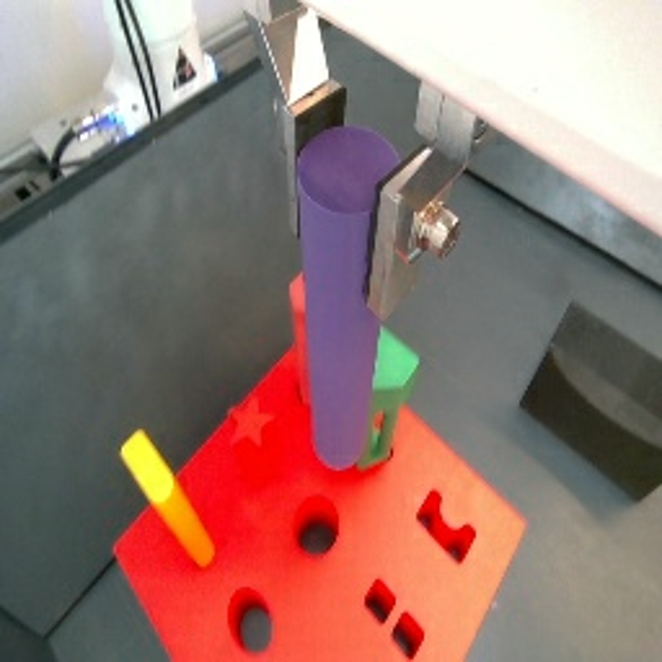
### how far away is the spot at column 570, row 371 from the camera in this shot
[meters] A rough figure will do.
The depth at the spot at column 570, row 371 is 0.43 m.

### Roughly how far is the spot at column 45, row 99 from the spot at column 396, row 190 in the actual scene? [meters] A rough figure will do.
Measured point to point, the spot at column 45, row 99 and the spot at column 396, row 190 are 0.90 m apart.

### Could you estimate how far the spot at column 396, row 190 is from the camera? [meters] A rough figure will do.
The spot at column 396, row 190 lies at roughly 0.12 m from the camera.

